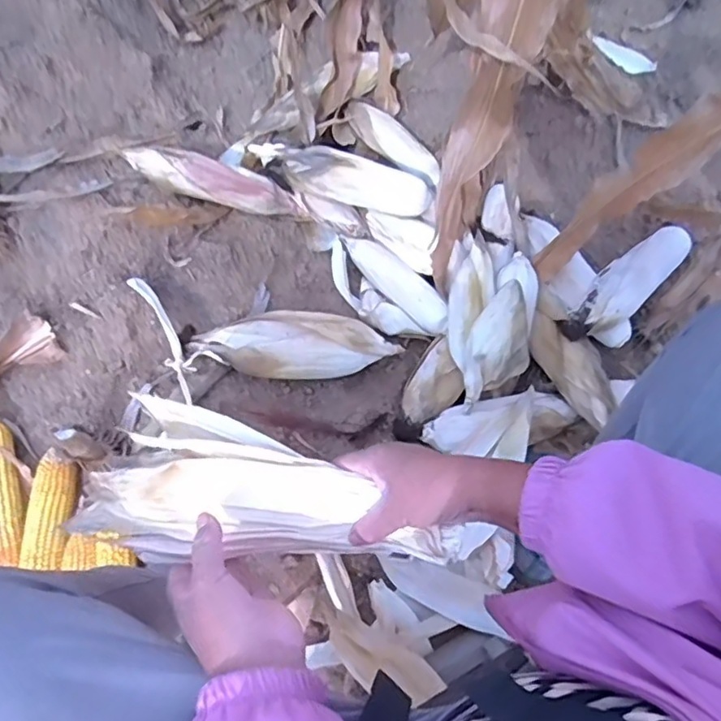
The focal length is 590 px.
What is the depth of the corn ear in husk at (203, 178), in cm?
100.1
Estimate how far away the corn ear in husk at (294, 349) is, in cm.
86.6
